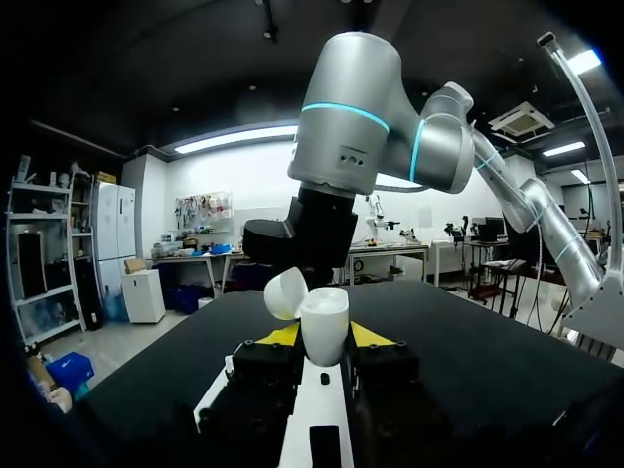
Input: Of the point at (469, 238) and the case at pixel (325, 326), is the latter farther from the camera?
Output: No.
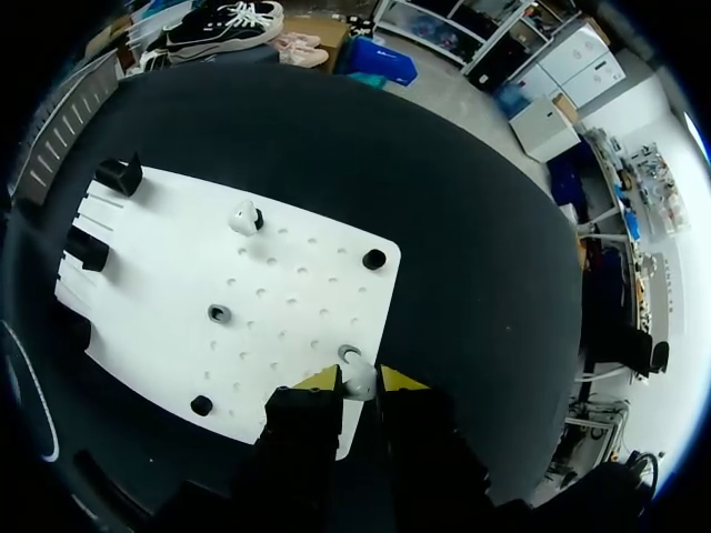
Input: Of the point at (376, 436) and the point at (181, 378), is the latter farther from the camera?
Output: No.
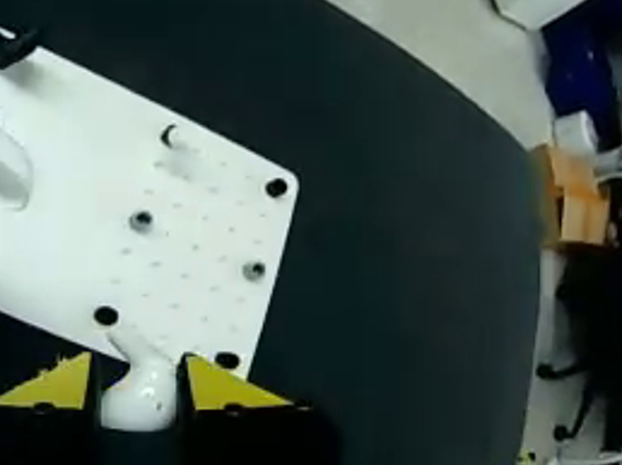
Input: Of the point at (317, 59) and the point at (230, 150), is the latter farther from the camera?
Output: No.
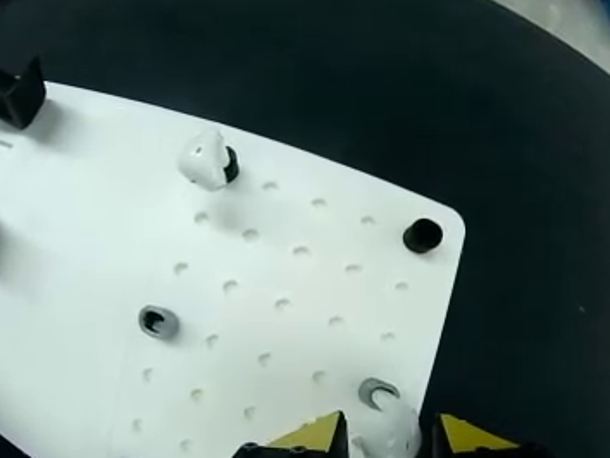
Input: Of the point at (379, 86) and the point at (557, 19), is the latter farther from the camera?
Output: Yes.
